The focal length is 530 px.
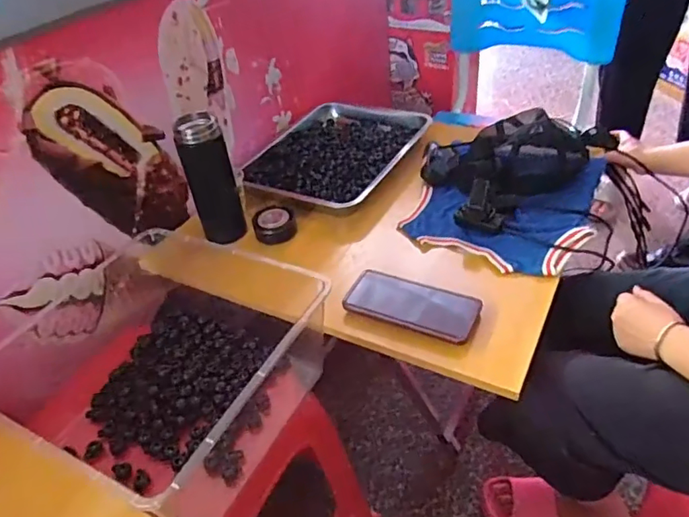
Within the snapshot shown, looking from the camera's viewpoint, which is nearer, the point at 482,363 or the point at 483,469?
the point at 482,363

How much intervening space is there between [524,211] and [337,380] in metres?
0.585

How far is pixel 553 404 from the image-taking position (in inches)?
24.96

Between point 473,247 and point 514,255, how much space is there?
5.8 centimetres

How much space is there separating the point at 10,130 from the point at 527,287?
676mm

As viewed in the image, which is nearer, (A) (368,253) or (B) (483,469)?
(A) (368,253)

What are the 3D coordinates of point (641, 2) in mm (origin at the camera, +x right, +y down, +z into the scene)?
(758, -652, 1340)

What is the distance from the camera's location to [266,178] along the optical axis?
92.7cm

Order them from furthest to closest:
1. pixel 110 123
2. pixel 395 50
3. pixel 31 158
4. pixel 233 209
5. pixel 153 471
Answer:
pixel 395 50 → pixel 233 209 → pixel 110 123 → pixel 31 158 → pixel 153 471

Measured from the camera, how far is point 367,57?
1499 mm

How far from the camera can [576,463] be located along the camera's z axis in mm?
653

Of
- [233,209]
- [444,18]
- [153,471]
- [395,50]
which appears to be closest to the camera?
[153,471]

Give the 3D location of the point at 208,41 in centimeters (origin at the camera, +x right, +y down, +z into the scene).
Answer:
(-22.4, -35.7, 86.5)

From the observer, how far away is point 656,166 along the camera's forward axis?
987mm

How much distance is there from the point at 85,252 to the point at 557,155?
29.17 inches

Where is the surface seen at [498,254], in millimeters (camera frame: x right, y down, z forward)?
(219, -6, 747)

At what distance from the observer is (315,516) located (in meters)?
0.967

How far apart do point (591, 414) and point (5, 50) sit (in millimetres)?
795

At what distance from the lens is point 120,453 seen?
0.614 meters

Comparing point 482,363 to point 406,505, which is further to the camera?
point 406,505

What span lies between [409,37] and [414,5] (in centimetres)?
8.4

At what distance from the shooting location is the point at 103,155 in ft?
2.440

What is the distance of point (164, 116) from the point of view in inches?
32.38
